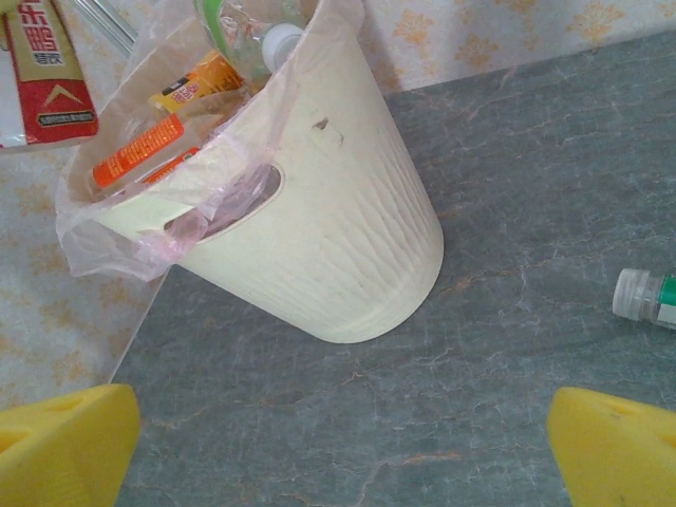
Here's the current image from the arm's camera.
Q1. Calling sorted(objects, key=lambda o: o.y) on pixel coordinates with y pointing down, which is first, the white cap at (280, 39) or the bottle at (644, 296)?
A1. The white cap.

Q2. If the gripper moves right in the camera's view, relative to the bottle at (644, 296) is it heading toward it or away from it?
A2. Toward it.

Q3. If the robot visits the white cap at (280, 39) first and then the bottle at (644, 296), which way does it travel between them, left or right?
A3. Right.

